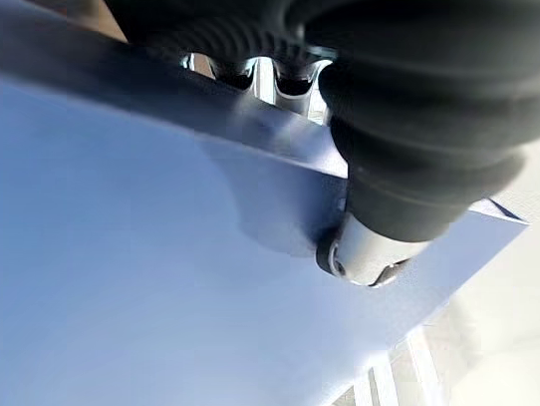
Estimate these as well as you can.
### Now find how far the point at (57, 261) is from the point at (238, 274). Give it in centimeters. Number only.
5.2

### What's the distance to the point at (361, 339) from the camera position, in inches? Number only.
6.8

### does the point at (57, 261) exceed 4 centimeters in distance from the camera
yes

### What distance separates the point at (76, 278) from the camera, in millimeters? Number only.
81

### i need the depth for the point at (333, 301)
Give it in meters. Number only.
0.135

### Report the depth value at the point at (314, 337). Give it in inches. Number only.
5.8

